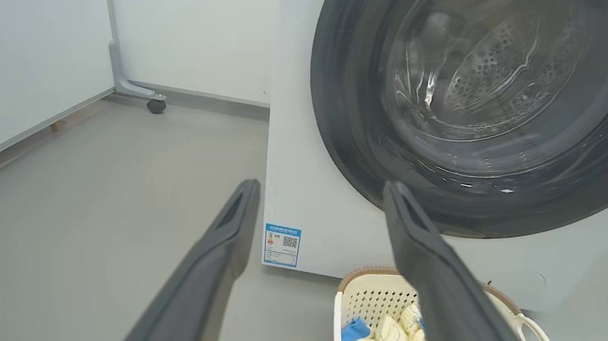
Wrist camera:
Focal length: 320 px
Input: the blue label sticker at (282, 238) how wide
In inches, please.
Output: 2.5 in
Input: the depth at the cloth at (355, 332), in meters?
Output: 0.530 m
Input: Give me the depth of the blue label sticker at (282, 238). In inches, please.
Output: 23.1 in
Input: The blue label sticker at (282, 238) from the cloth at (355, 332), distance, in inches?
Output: 7.7 in
